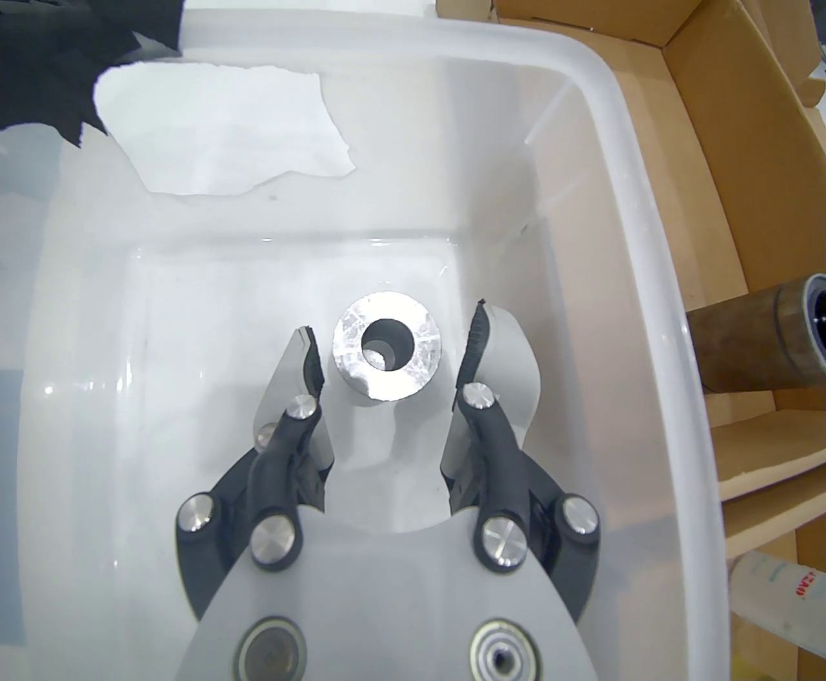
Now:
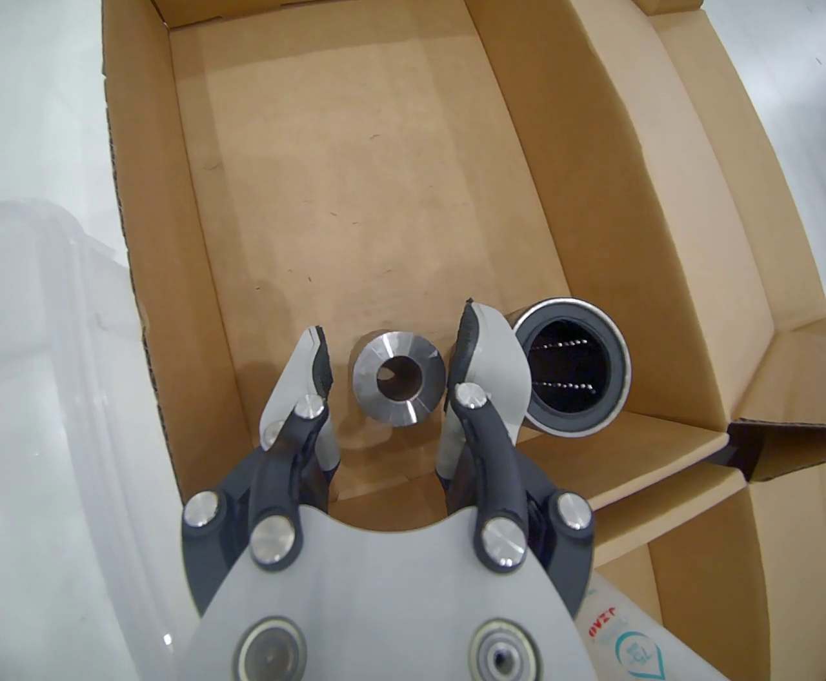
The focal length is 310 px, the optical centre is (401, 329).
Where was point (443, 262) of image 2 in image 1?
hidden
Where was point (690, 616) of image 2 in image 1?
out of view
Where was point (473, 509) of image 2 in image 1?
on the gripper
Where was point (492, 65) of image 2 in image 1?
[688, 108]
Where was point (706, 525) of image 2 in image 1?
out of view
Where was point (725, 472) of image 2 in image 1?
out of view
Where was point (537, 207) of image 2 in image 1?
[726, 226]
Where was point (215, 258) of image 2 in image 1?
hidden
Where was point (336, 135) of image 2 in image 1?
hidden
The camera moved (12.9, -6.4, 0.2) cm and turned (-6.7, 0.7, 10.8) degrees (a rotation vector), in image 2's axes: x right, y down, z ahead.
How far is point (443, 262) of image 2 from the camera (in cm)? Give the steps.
Match in image 1: hidden, so can't triangulate
Depth by eye ≈ 18.2 cm
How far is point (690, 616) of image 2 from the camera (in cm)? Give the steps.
Match in image 1: out of view, so can't triangulate
Depth by eye ≈ 15.4 cm
